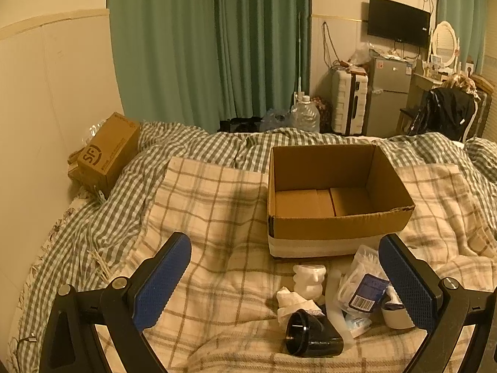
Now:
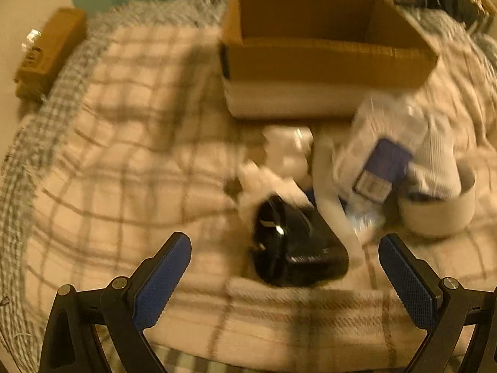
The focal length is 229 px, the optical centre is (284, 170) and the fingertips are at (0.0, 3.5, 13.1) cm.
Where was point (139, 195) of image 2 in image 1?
[201, 302]
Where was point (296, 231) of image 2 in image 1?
[313, 329]
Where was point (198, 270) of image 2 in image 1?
[252, 350]
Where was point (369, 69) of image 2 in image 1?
[363, 227]
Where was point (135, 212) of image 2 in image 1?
[197, 312]
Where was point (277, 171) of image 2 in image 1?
[302, 294]
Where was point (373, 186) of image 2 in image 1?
[362, 303]
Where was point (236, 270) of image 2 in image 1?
[276, 350]
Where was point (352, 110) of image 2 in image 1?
[353, 251]
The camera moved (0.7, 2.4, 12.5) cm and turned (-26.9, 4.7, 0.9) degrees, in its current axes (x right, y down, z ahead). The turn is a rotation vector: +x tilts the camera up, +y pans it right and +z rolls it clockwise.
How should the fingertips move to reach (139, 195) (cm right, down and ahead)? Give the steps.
Same point in image 1: (201, 302)
Lens distortion: too large to triangulate
Depth by eye ≈ 20.8 cm
Right of the camera ≈ -15.5 cm
Down from the camera ≈ 2.7 cm
From the fingertips = (right, down, depth) - fingertips = (-15.5, 2.7, 20.8) - (0.0, 3.5, 13.1) = (-15.5, -0.8, 7.7) cm
Between the fingers? no
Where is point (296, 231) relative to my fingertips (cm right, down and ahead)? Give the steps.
Same point in image 1: (313, 329)
Lens distortion: too large to triangulate
Depth by eye ≈ 13.5 cm
Right of the camera = (x - centre x) * depth / focal length = (296 - 284) * 13.5 / 229 = 0.7 cm
Down from the camera = (y - centre y) * depth / focal length = (231 - 170) * 13.5 / 229 = 3.6 cm
From the fingertips = (right, down, depth) - fingertips = (0.7, 3.6, 13.5) - (0.0, 3.5, 13.1) = (0.7, 0.1, 0.4) cm
Between the fingers? yes
